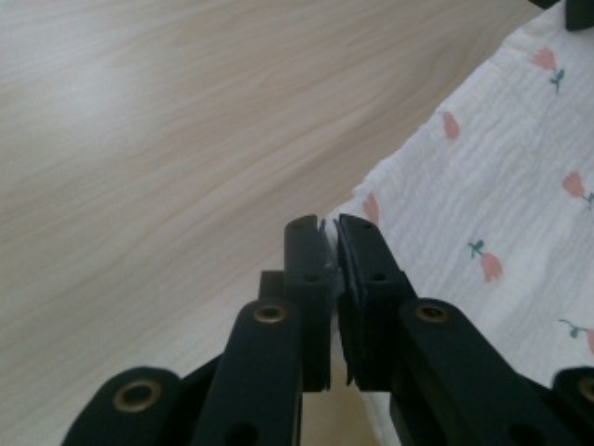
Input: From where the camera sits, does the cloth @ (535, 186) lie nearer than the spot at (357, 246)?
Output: Nope
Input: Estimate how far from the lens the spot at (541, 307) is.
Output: About 217mm
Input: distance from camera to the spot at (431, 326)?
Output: About 68mm
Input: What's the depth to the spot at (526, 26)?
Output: About 241mm
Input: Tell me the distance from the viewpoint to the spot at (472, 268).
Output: About 199mm
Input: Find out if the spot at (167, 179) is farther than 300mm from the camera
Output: Nope
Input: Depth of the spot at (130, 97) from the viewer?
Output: About 249mm
